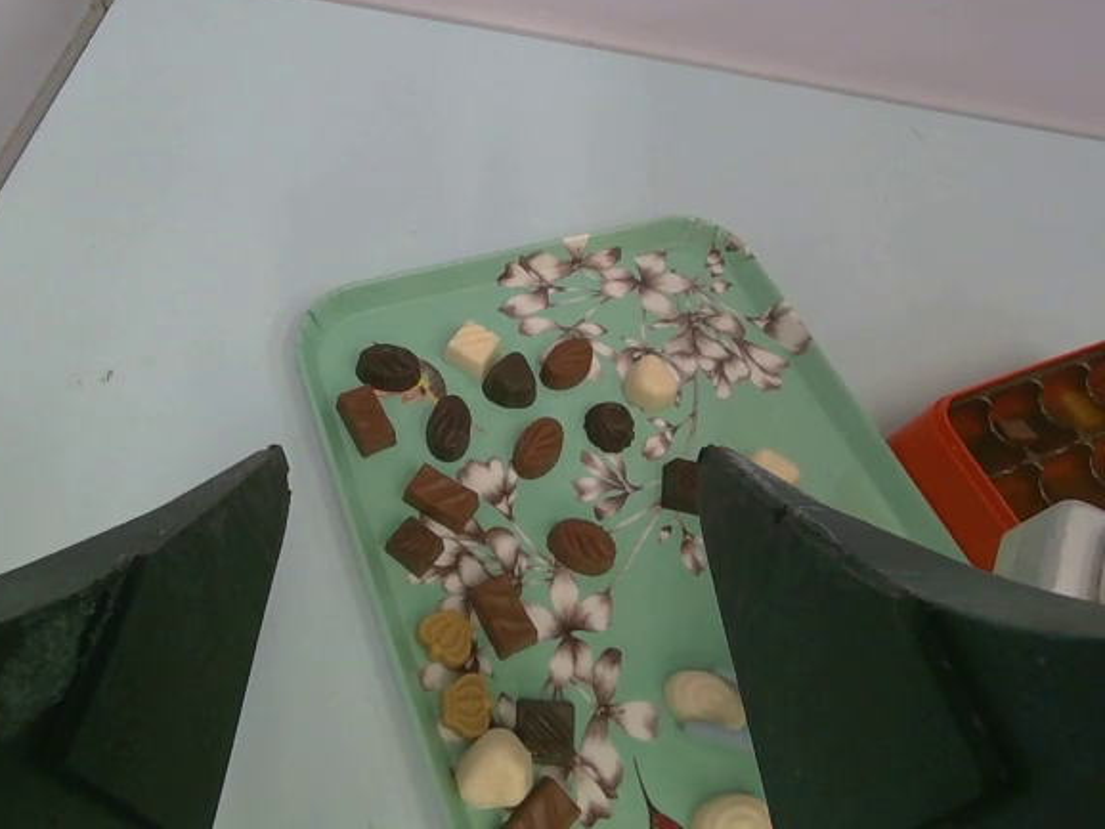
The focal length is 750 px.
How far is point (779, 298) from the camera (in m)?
0.486
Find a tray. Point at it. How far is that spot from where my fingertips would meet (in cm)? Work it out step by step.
Where the fingertips would meet: pixel (490, 464), depth ≈ 14.9 cm
Tray: pixel (670, 285), depth ≈ 49.4 cm
Ahead = object depth - fingertip depth = 49.4 - 14.9 = 34.5 cm
Right of the fingertips ≈ 11.4 cm
Down from the fingertips ≈ -7.8 cm
Total distance = sqrt(ahead^2 + right^2 + down^2) = sqrt(34.5^2 + 11.4^2 + (-7.8)^2) = 37.2 cm
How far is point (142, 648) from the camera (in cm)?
8.9
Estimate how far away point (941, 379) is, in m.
0.493
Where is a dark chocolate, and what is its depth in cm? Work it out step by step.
Position in the image: (496, 598)
Opposite edges: (485, 581), (520, 651)
Apparent size = sqrt((520 - 485)^2 + (651 - 581)^2) = 78 px
Physical size ≈ 3.6 cm
Distance from the camera = focal length * physical size / apparent size = 750 * 3.6 / 78 = 34.6 cm
